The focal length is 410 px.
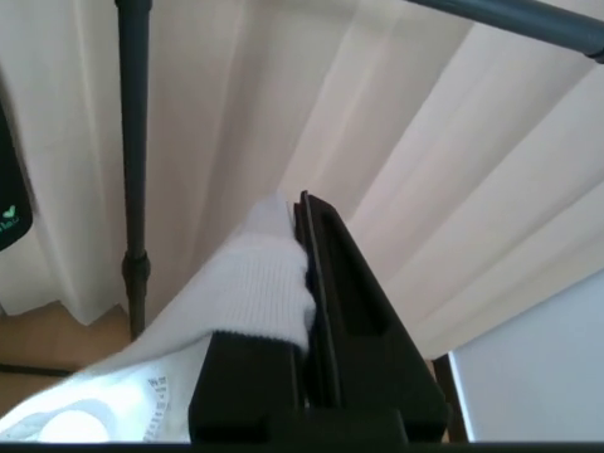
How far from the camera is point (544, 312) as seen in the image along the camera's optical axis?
3.398ft

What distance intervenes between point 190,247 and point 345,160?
16.60 inches

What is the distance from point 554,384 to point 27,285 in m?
1.31

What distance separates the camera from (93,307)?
3.677ft

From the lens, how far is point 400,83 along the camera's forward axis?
1.859ft

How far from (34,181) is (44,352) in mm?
647

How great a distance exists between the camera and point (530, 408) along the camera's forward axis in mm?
1055

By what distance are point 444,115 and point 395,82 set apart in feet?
0.34

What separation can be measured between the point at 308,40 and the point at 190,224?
47.4 cm

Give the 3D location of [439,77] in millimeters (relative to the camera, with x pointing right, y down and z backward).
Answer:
(182, -198, -561)

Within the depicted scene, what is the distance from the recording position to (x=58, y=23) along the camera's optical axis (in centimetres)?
46.0

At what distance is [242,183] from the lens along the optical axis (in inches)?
28.56

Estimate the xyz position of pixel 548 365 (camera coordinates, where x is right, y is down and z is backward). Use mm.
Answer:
(580, 330, -1018)

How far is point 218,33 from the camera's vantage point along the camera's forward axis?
50.5 centimetres

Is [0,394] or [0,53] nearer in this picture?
[0,53]

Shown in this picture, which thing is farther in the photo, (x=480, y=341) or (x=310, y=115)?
(x=480, y=341)

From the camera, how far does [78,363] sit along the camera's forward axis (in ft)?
3.57

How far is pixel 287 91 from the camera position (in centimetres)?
56.8

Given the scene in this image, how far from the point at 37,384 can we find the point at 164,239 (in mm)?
580

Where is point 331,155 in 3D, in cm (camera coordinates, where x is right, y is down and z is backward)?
(4.7, -11.6, -68.1)
